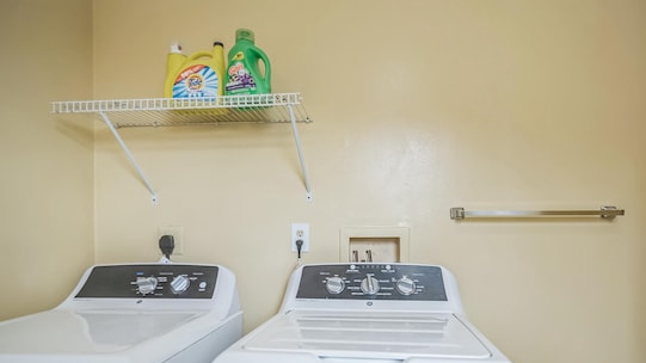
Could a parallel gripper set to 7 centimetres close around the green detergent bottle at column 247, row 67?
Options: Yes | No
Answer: No
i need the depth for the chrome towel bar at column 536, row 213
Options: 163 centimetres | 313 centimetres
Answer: 163 centimetres
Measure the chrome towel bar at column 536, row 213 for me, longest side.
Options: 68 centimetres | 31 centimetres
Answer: 68 centimetres
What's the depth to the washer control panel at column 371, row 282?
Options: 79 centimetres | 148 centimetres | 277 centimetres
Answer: 148 centimetres
